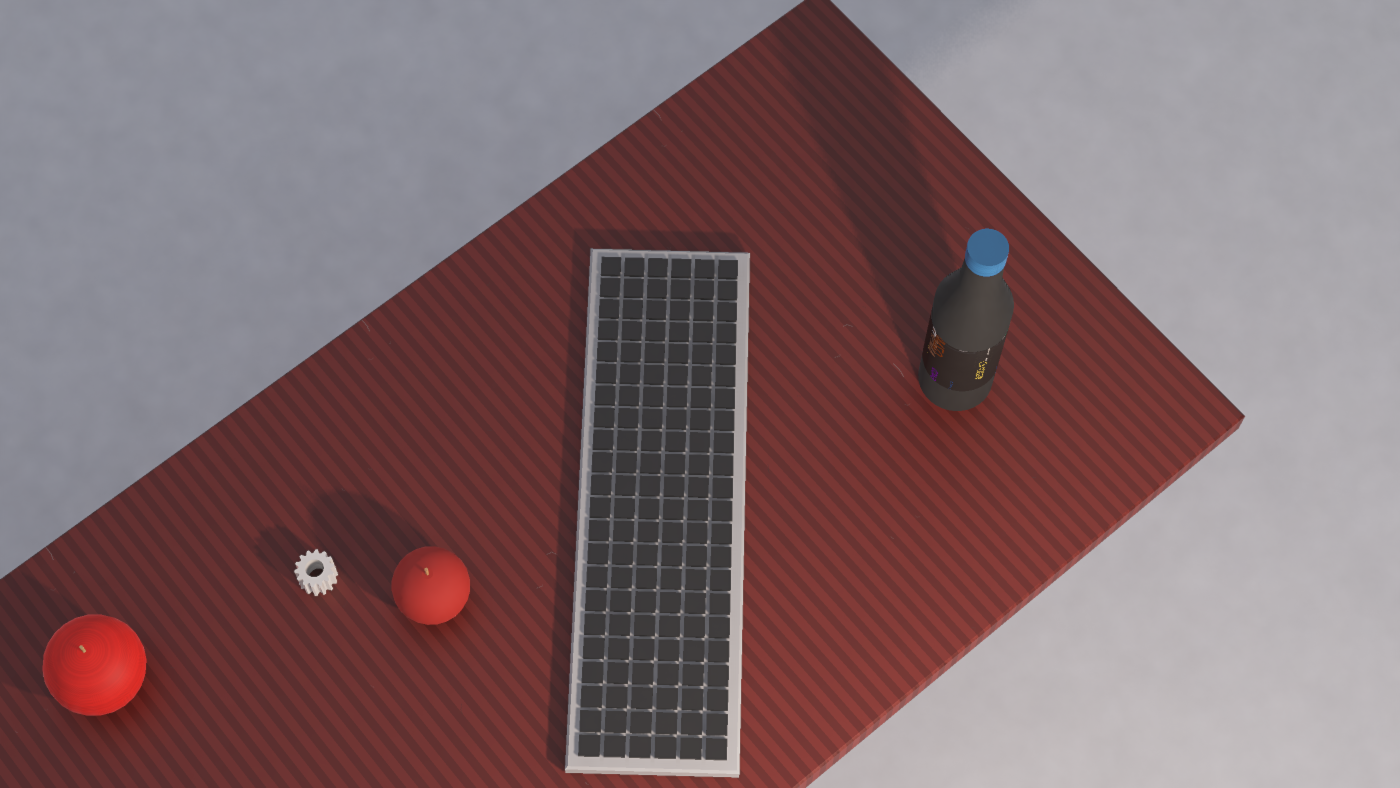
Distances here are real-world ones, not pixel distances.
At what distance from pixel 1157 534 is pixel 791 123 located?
2.428 ft

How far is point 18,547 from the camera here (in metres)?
2.53

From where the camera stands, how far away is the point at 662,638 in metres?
1.85

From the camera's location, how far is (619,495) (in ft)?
6.24

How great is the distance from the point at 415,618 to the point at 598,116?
3.359ft

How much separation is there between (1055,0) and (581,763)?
132.3 cm

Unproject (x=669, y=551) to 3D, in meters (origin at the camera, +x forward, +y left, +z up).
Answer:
(1.880, 0.024, -0.122)

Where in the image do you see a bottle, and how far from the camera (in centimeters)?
(968,326), 181.0 centimeters

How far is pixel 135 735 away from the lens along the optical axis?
6.027 feet

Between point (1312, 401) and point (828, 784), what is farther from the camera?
point (1312, 401)

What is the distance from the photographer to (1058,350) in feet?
6.45

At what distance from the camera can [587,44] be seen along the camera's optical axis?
277.6 cm

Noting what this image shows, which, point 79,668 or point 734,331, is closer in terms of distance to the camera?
point 79,668

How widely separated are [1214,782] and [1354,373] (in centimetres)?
48.6

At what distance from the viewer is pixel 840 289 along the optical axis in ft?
6.52

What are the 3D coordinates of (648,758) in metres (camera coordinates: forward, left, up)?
(1.818, 0.038, -0.272)

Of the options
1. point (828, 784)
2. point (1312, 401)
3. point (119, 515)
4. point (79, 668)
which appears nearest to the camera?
point (79, 668)

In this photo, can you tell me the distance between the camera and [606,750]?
71.54 inches
